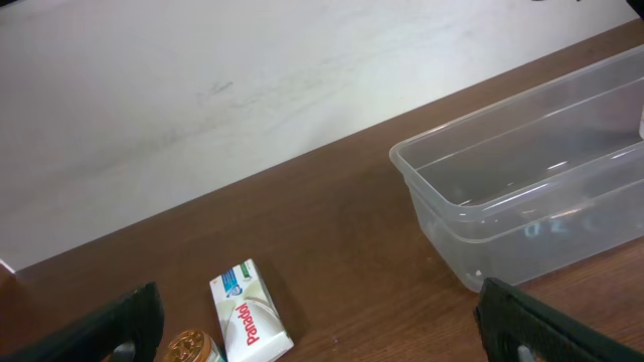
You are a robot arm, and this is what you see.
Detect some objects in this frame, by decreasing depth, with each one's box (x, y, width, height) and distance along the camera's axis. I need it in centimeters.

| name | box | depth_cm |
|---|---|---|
| clear plastic bin | [390, 46, 254, 246] | 35.9 |
| white Panadol box | [210, 259, 83, 103] | 27.8 |

